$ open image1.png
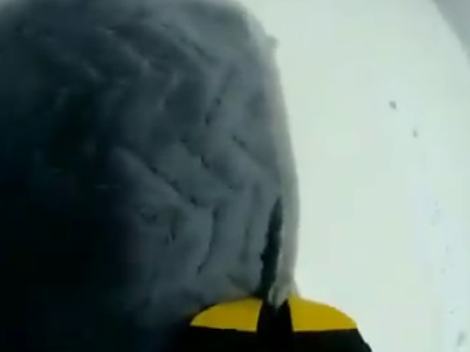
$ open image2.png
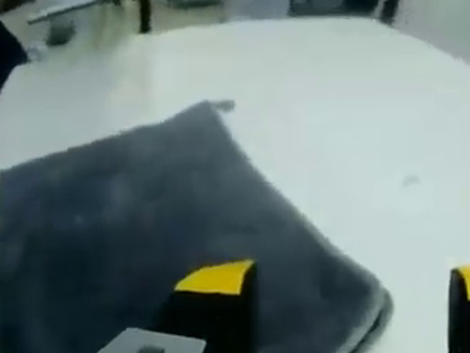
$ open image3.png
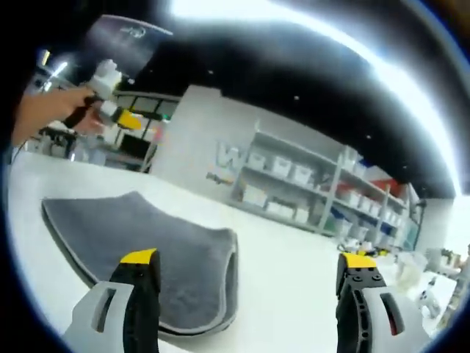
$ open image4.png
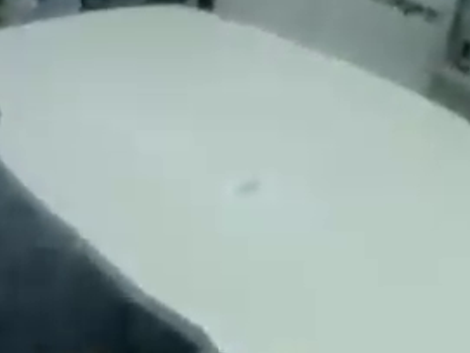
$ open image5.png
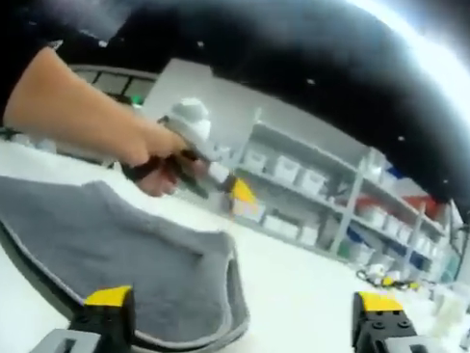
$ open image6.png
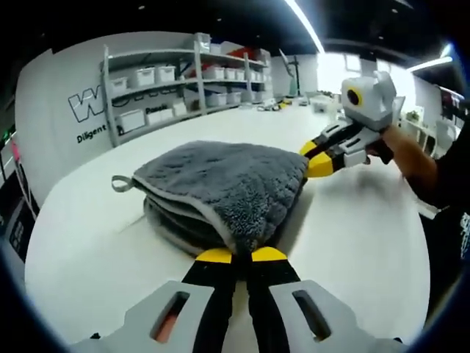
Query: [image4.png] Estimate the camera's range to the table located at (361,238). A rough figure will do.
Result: 29 centimetres
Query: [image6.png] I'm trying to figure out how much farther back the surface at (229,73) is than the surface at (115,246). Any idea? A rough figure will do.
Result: 264 centimetres
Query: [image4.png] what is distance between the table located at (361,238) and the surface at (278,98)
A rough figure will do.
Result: 27 centimetres
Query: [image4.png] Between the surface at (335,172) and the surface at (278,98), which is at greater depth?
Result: the surface at (278,98)
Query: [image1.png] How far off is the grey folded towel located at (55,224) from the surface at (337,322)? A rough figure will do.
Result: 10 centimetres
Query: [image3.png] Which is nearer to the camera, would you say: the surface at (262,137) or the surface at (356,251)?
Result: the surface at (356,251)
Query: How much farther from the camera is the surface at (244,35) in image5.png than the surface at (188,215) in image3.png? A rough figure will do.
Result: 162 centimetres
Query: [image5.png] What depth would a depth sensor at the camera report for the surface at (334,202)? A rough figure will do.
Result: 255 centimetres
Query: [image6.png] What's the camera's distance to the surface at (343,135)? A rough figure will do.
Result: 19 centimetres
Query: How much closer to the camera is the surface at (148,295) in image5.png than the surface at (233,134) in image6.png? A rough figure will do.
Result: 39 centimetres
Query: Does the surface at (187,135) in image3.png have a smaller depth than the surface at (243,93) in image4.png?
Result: no
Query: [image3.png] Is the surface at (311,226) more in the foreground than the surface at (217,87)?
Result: yes
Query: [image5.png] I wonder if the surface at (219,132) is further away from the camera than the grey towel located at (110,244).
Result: yes
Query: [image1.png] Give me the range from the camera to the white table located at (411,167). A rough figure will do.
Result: 21 centimetres
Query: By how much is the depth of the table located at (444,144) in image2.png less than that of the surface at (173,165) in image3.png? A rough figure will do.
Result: 234 centimetres
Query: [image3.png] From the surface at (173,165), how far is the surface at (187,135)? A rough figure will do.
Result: 65 centimetres
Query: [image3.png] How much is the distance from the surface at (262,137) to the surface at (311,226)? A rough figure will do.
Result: 162 centimetres
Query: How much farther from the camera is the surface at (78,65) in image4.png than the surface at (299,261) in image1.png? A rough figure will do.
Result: 36 centimetres
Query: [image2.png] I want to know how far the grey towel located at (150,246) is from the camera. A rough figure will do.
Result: 27 centimetres
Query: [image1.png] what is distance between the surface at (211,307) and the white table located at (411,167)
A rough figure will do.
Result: 20 centimetres
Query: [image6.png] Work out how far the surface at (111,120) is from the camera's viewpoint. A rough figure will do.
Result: 133 centimetres
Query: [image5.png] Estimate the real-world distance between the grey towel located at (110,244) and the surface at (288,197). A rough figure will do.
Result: 282 centimetres
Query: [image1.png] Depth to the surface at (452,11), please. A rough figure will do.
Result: 158 centimetres
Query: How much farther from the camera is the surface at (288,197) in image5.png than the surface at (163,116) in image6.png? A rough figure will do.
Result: 68 centimetres
